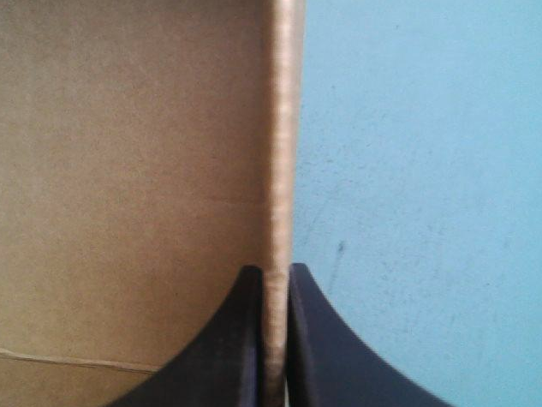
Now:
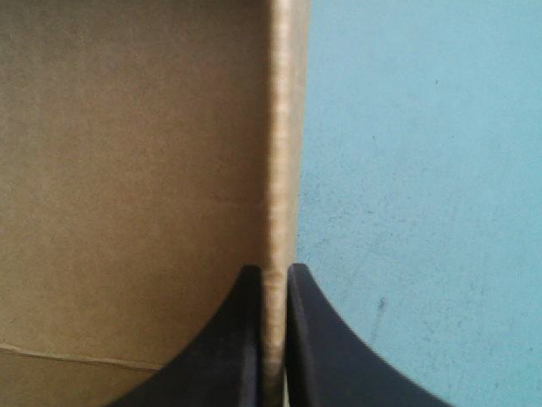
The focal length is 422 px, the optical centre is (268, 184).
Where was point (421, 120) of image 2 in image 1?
[381, 67]
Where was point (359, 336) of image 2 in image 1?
[319, 277]
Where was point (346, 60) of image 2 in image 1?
[304, 9]
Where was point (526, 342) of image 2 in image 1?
[483, 278]
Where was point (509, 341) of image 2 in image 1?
[467, 277]
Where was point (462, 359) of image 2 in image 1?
[420, 295]
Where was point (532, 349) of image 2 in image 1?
[489, 284]
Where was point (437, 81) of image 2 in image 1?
[397, 26]
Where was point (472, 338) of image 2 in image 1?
[429, 276]
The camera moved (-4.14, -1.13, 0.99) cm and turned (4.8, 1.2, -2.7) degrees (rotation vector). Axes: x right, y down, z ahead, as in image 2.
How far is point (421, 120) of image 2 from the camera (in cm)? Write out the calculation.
Same point in image 1: (381, 67)
Lens distortion: small
Without the rotation = (381, 67) rotated by (-4.8, -1.2, 2.7) degrees = (374, 110)
Parallax in x = 374 - 421 = -47 px
Pixels from centre = 374 - 268 = 106 px
Depth = (focal length · move right - pixels from centre · move ahead) / parallax = (422 · (-4.14) - 106 · 0.99) / (-47) = (-1747.08 - 104.94) / (-47) = -1852.02 / (-47) = 39.4 cm
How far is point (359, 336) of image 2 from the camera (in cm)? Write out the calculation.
Same point in image 1: (319, 277)
Lens distortion: small
Without the rotation = (319, 277) rotated by (-4.8, -1.2, 2.7) degrees = (306, 317)
Parallax in x = 306 - 359 = -53 px
Pixels from centre = 306 - 268 = 38 px
Depth = (focal length · move right - pixels from centre · move ahead) / parallax = (422 · (-4.14) - 38 · 0.99) / (-53) = (-1747.08 - 37.62) / (-53) = -1784.7 / (-53) = 33.7 cm
